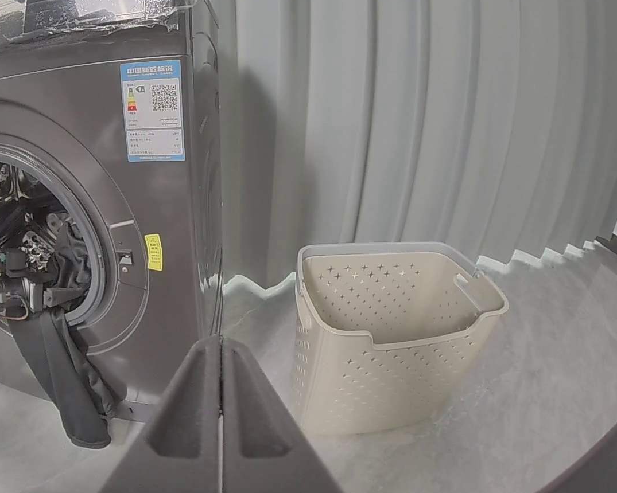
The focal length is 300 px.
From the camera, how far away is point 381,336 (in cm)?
83.4

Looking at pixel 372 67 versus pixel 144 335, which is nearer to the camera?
pixel 144 335

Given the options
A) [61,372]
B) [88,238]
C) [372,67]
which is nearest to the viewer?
[88,238]

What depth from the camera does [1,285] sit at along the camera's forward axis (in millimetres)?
313

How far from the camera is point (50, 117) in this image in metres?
0.23

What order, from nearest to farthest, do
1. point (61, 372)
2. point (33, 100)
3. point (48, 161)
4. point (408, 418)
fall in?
1. point (33, 100)
2. point (48, 161)
3. point (61, 372)
4. point (408, 418)

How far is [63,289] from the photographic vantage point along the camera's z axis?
398mm

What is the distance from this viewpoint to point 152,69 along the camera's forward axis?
0.24 metres

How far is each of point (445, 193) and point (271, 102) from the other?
2.219ft

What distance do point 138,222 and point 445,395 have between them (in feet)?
2.29

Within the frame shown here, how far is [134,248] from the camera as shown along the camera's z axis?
34.3 cm

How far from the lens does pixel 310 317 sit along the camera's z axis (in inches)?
20.53

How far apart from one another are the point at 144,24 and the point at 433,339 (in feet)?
1.98

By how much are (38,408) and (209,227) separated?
64.9cm

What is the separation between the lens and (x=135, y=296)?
381mm

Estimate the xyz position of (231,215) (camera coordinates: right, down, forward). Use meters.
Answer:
(-0.235, -0.092, 0.907)

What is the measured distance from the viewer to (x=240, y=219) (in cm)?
92.2

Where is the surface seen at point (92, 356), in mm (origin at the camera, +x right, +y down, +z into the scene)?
(-363, 218, 434)

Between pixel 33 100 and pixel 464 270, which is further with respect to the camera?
pixel 464 270

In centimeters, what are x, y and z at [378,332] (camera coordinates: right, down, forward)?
(19.1, 22.9, 82.8)

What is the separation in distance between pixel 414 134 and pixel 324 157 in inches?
11.52

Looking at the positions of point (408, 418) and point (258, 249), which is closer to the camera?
point (408, 418)

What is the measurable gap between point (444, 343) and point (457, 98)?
762mm
